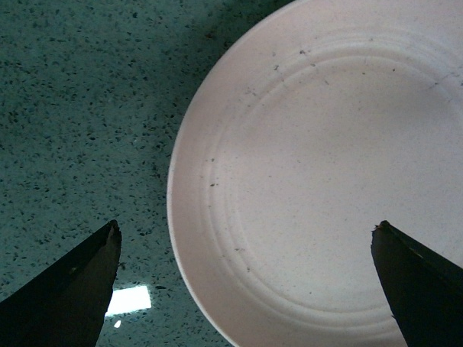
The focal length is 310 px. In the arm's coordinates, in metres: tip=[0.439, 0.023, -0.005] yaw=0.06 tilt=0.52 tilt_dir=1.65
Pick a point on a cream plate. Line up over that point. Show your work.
Cream plate: at (321, 132)
Where the gripper would land: (232, 204)
Gap right in the picture ≈ 0.052 m
Gap up in the picture ≈ 0.043 m
Picture right, in the arm's axes = (cos(yaw), sin(yaw)) = (cos(0.06), sin(0.06)) = (0.998, 0.060)
Picture up, in the arm's axes = (-sin(yaw), cos(yaw)) = (-0.060, 0.998)
Move = gap right * picture right + gap up * picture up = 0.052 * (0.998, 0.060) + 0.043 * (-0.060, 0.998) = (0.049, 0.046) m
Target = tip + move = (0.439, 0.023) + (0.049, 0.046) = (0.488, 0.069) m
Distance to move = sqrt(0.049^2 + 0.046^2) = 0.067 m
Lined up to begin with (within 0.02 m)? 0.067 >= 0.02, so no
